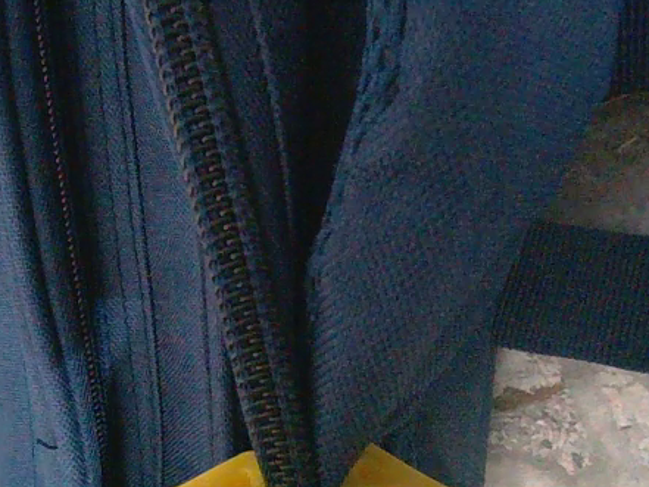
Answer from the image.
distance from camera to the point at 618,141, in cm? around 11.1cm
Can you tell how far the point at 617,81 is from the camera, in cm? around 10.4cm
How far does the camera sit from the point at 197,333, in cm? around 10.9cm
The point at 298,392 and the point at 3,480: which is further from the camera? the point at 3,480
